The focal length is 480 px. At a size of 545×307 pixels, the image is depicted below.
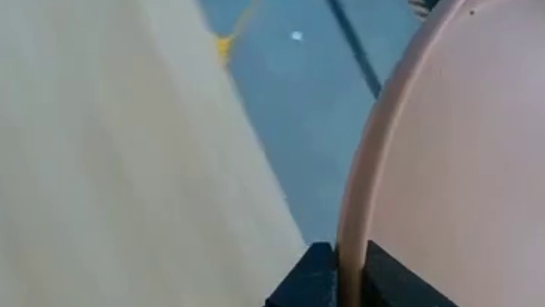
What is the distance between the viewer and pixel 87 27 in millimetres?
343

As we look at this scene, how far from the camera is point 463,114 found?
0.124 metres

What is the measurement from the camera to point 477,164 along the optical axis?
126 millimetres

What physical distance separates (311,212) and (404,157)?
1548mm

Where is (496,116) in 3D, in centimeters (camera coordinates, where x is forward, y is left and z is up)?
(12.8, -6.1, 1.0)

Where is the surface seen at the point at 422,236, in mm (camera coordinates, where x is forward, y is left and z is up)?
(120, -38, -21)

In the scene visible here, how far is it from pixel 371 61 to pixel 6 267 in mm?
1989

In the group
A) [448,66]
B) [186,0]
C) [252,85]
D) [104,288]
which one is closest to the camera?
[448,66]

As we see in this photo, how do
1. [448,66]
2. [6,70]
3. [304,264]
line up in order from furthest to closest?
1. [6,70]
2. [448,66]
3. [304,264]

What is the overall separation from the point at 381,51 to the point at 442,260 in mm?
2153

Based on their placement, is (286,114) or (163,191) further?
(286,114)

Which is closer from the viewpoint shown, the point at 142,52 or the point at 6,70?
the point at 6,70

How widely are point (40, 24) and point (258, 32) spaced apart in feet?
5.148

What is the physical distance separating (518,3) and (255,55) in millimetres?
1701

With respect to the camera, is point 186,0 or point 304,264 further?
point 186,0

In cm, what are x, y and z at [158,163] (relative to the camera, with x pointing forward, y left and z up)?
(32.7, 7.6, -0.7)

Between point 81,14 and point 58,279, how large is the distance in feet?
0.598

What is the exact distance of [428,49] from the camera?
4.21 inches

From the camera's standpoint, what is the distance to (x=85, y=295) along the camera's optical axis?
27.4 centimetres

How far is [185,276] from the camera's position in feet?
1.002

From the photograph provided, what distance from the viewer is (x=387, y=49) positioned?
7.202 feet

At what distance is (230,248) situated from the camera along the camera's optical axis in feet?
1.074

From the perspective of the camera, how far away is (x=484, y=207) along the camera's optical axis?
0.128 m
